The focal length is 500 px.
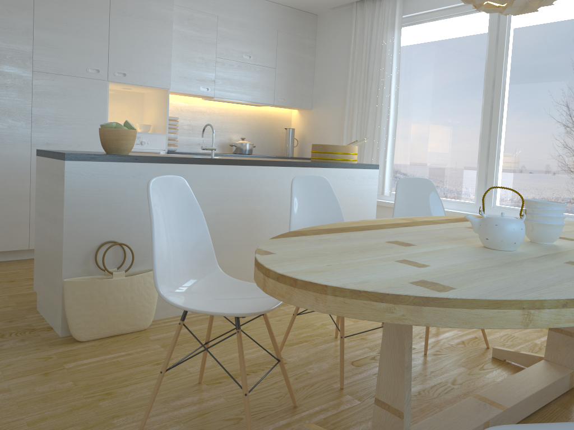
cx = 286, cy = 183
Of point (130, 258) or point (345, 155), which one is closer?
point (130, 258)

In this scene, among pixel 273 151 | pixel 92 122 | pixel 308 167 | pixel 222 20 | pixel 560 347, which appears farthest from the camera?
pixel 273 151

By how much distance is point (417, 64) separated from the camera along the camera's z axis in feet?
16.6

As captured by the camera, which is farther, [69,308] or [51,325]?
[51,325]

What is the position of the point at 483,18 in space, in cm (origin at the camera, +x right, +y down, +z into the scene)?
(178, -150, 451)

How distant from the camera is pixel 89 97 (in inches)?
168

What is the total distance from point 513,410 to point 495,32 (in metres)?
3.46

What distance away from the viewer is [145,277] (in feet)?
8.78

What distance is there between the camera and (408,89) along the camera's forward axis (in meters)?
5.15

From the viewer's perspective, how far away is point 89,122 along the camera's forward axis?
4296mm

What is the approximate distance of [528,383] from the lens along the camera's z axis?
2094 millimetres

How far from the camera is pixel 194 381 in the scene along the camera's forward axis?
2153 mm

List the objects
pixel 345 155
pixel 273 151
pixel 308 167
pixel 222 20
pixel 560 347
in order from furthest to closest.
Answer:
pixel 273 151 > pixel 222 20 > pixel 345 155 > pixel 308 167 > pixel 560 347

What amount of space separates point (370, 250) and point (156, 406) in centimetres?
109

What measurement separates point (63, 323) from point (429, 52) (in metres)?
4.06

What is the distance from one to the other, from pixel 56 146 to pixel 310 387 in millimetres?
3082

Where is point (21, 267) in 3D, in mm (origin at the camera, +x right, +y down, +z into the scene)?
(-2067, 656, 3863)

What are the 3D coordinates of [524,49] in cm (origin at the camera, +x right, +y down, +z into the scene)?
(202, -114, 421)

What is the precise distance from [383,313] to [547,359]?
5.66 ft

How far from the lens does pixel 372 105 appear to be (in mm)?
5284

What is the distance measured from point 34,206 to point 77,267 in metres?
1.81

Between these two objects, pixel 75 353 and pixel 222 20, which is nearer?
pixel 75 353

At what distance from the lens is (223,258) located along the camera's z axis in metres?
3.14
